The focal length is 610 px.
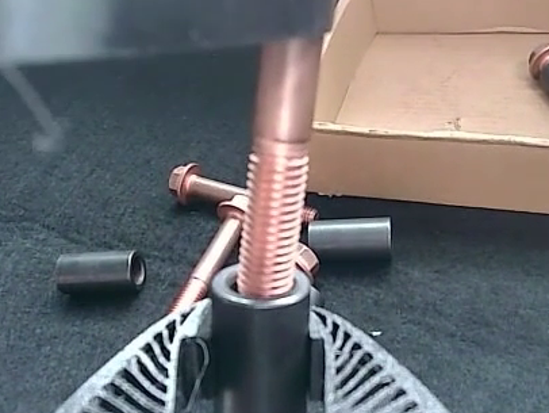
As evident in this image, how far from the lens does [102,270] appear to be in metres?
0.268

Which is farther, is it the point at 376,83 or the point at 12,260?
the point at 376,83

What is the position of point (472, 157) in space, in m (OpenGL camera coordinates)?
(0.083, 0.020, -0.252)

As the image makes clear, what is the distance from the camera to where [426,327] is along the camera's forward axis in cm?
23.4

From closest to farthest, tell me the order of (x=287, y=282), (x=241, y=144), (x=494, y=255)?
(x=287, y=282) < (x=494, y=255) < (x=241, y=144)

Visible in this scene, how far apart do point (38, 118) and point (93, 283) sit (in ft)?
0.567

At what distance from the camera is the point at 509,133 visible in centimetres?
29.8

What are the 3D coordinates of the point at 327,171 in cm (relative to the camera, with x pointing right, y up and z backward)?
(2.5, 1.7, -28.7)

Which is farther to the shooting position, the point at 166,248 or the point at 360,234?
the point at 166,248

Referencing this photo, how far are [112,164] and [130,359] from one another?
25.5cm

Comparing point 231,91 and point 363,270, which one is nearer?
point 363,270

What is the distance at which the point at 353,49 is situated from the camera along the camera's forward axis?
350 mm

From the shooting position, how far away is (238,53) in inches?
16.24

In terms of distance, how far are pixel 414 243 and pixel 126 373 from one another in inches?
7.23

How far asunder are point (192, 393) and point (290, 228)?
0.035 meters

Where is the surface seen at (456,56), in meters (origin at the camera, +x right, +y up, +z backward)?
(0.106, 0.087, -0.355)

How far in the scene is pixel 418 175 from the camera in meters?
0.270

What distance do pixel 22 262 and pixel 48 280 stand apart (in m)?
0.023

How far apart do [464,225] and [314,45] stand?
0.192 metres

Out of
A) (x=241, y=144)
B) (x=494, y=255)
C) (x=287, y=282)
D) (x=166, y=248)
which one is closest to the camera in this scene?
(x=287, y=282)

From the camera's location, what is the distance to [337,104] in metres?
0.333

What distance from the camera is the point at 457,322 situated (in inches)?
9.18

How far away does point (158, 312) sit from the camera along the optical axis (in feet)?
0.871
